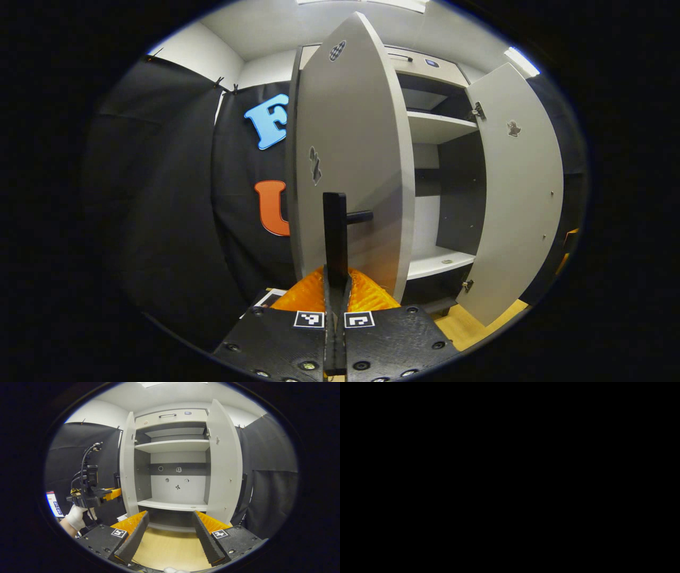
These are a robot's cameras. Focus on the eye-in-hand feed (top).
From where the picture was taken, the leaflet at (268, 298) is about fifty-one centimetres away.
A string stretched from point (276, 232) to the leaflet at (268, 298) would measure thirty-seven centimetres.
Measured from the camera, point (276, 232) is seventy-eight centimetres away.
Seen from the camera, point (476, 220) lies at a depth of thirty-seven centimetres.
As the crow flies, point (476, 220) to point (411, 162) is forty-five centimetres.
